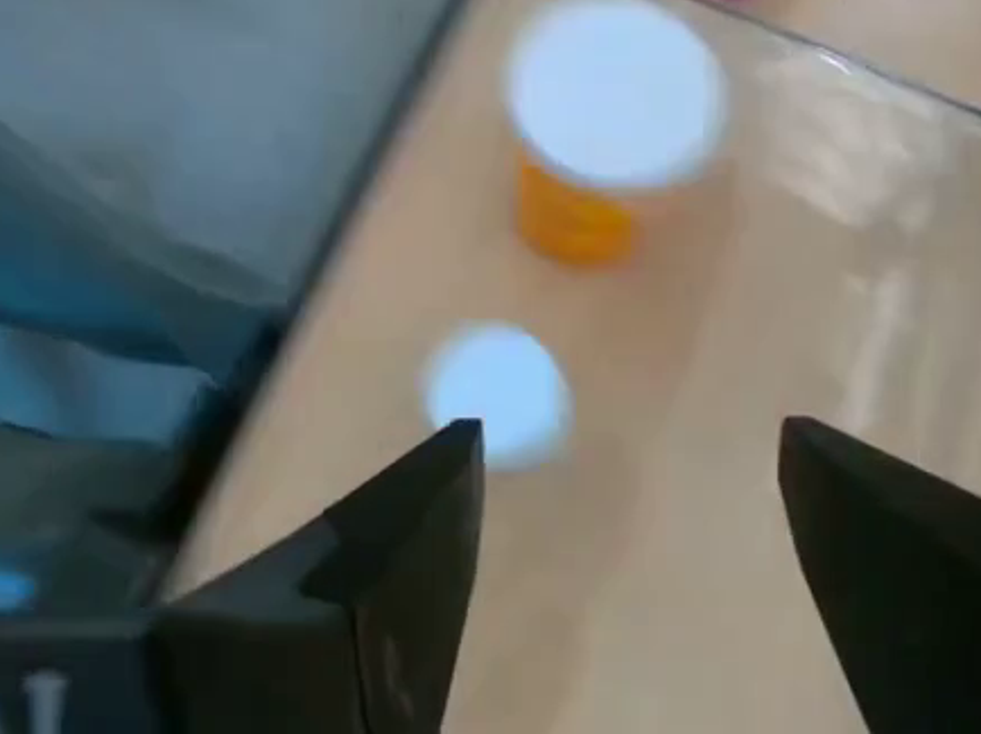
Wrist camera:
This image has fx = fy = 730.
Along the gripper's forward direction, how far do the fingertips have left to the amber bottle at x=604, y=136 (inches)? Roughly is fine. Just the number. 2
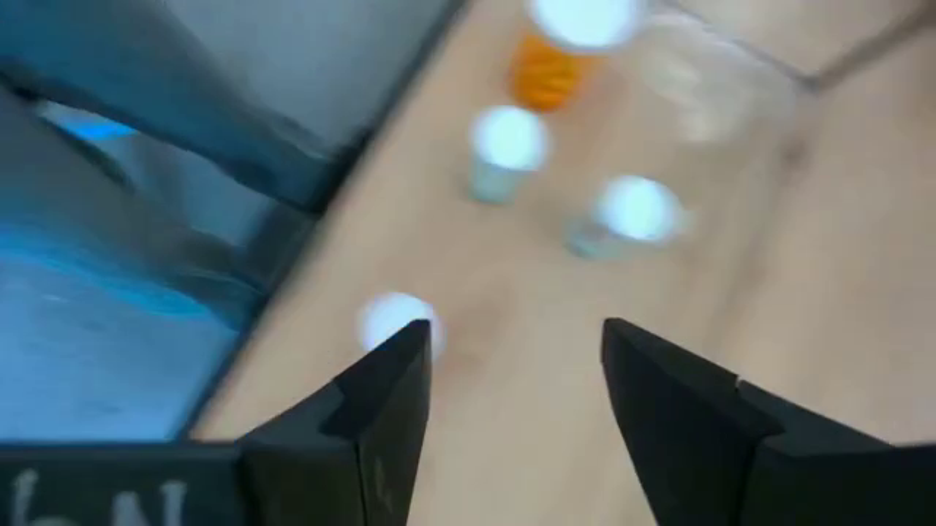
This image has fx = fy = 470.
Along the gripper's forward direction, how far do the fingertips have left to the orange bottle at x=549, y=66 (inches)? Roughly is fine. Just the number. 6
